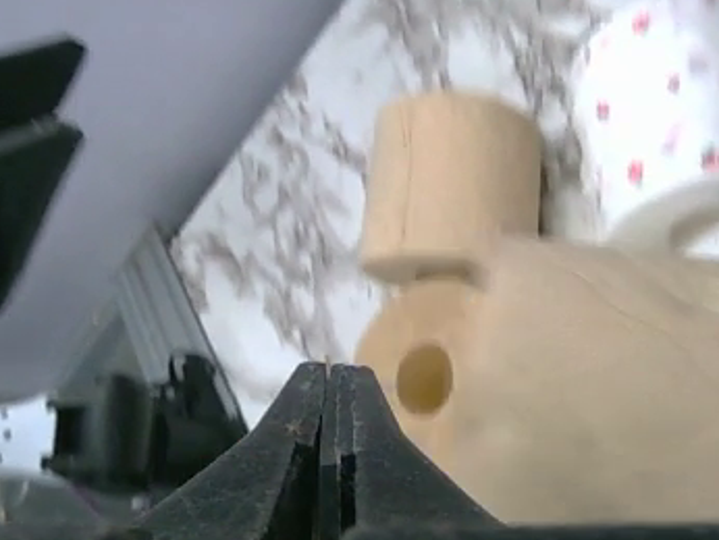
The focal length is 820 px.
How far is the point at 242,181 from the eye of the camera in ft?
2.67

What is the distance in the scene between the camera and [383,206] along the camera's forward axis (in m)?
0.51

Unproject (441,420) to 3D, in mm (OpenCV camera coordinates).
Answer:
(44, 80, 433)

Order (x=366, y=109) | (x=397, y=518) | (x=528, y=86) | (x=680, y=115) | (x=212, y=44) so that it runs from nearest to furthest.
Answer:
(x=397, y=518) → (x=680, y=115) → (x=528, y=86) → (x=366, y=109) → (x=212, y=44)

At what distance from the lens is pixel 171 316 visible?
836 mm

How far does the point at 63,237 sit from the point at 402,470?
2.722 ft

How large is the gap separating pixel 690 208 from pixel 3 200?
1.016 ft

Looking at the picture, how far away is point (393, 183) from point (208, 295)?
1.144 ft

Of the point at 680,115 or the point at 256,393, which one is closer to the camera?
the point at 680,115

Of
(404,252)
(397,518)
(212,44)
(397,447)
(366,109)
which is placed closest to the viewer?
(397,518)

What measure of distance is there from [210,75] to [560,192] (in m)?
0.41

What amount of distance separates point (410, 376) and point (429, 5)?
0.36 metres

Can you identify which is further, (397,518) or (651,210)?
(651,210)

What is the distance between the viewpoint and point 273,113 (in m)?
0.81

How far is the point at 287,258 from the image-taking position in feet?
2.40

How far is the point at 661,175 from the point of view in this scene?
387 mm

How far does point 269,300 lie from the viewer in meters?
0.74

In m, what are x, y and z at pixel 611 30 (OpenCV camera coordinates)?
(0.135, -0.128, 0.434)

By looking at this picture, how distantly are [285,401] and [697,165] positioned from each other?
31.7 centimetres

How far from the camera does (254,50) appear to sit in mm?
809

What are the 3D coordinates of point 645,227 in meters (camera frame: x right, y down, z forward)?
(0.143, -0.021, 0.406)

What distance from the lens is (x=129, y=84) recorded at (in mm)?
777
